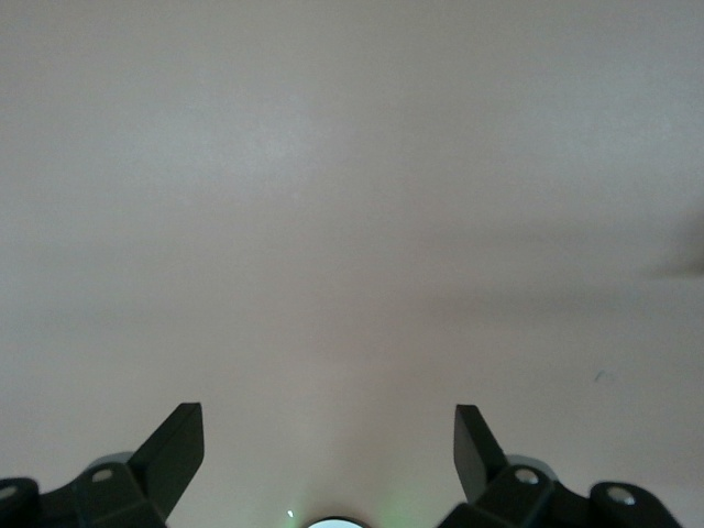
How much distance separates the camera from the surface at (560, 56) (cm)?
About 52.1 centimetres from the camera.
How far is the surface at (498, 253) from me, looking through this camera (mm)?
Its depth is about 574 millimetres.
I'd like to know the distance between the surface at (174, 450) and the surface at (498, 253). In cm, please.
About 51.6 centimetres.
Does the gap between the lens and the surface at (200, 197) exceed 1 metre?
No.
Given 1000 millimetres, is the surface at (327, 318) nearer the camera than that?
Yes.
